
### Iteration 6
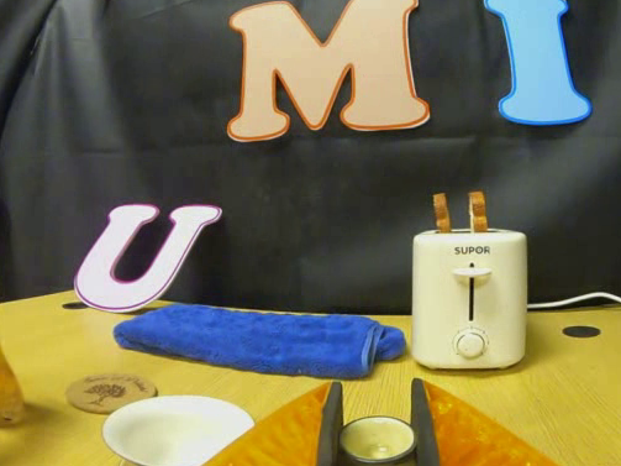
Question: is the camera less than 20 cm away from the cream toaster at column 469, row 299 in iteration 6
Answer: no


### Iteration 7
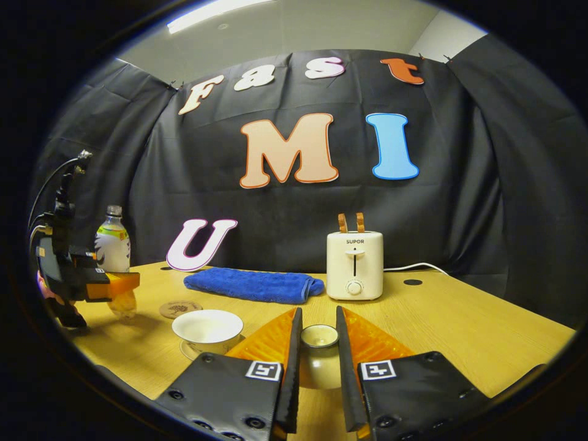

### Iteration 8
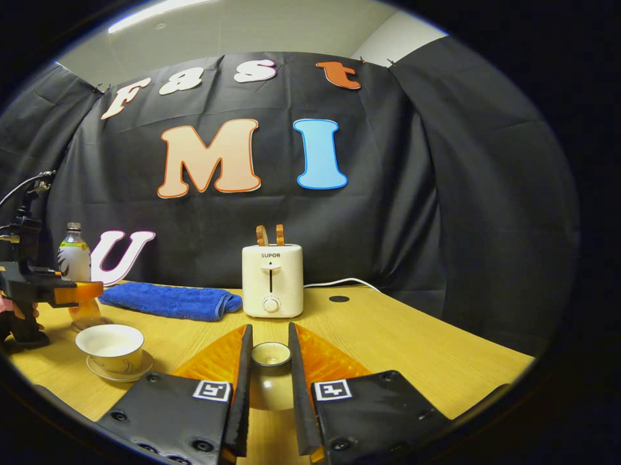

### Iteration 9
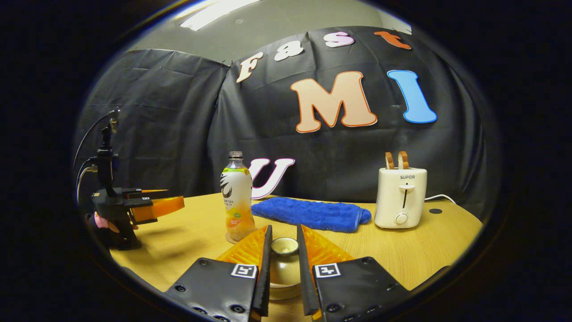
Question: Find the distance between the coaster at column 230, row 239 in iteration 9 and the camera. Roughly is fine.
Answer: 26 cm, roughly.

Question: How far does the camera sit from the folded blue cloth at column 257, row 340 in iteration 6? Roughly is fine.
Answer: Maybe 48 cm.


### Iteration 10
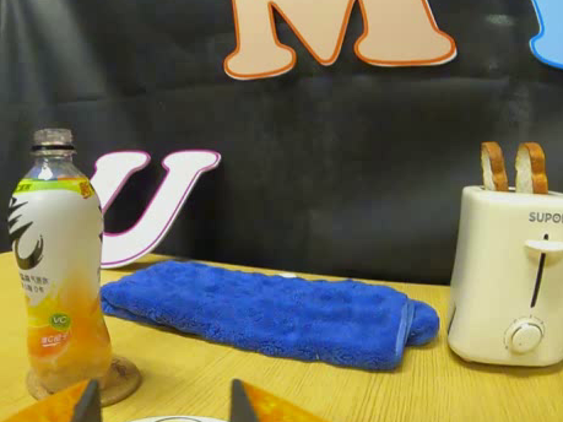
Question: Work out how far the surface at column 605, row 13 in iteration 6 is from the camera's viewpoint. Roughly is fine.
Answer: Maybe 48 cm.

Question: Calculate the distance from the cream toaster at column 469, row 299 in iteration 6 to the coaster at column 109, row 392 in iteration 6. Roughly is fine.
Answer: Approximately 39 cm.

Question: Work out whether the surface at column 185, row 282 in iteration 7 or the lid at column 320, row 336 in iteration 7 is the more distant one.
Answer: Looks like the surface at column 185, row 282 in iteration 7.

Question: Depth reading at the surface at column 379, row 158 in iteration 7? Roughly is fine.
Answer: It's 62 cm away.

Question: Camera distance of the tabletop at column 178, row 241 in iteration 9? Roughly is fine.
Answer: The depth is 22 cm.

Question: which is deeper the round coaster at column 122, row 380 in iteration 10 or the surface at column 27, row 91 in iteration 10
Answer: The surface at column 27, row 91 in iteration 10 lies farther out.

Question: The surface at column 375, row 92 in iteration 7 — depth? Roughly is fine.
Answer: Approximately 62 cm.

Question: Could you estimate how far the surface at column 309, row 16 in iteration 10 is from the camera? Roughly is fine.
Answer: Approximately 58 cm.

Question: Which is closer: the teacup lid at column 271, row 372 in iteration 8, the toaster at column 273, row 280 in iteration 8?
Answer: The teacup lid is closer to the camera.

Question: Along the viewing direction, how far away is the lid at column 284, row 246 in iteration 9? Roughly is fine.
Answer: Roughly 11 cm from the viewpoint.

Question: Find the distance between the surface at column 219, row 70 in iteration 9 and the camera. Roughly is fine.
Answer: It's roughly 103 cm from the lens.

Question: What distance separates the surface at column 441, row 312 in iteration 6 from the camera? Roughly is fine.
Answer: 40 cm or so.

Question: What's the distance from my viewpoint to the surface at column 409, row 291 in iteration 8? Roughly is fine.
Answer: I'd estimate 64 cm.

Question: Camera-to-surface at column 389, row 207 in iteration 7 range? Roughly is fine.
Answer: Roughly 61 cm.

